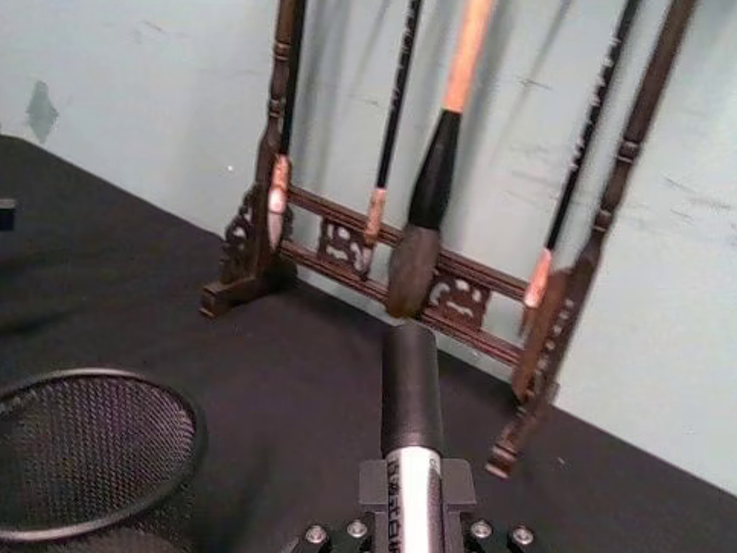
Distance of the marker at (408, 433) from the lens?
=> Roughly 15.8 centimeters.
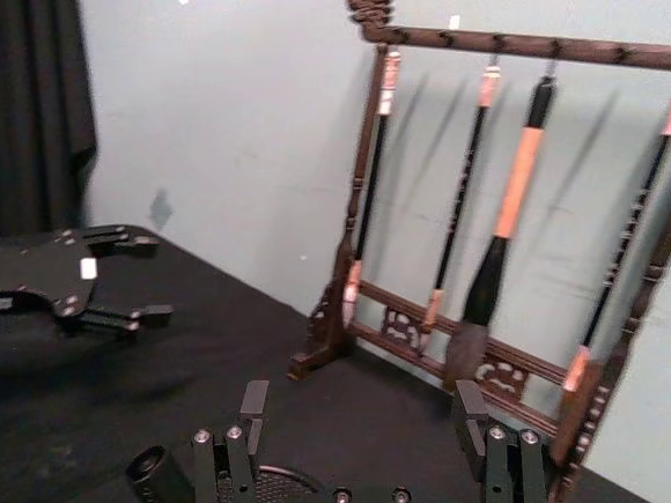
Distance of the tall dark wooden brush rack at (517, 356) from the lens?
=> Roughly 36.8 centimeters.
